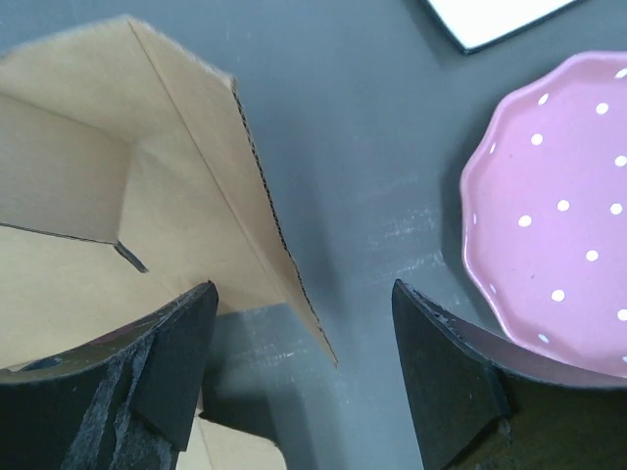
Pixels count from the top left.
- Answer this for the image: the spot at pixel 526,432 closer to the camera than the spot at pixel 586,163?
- yes
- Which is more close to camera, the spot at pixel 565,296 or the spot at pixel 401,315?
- the spot at pixel 401,315
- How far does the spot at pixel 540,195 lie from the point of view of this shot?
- 0.235 m
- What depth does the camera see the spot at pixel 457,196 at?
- 0.249 m
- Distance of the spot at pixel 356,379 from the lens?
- 0.251 m
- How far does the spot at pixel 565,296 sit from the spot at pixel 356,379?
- 0.140 m
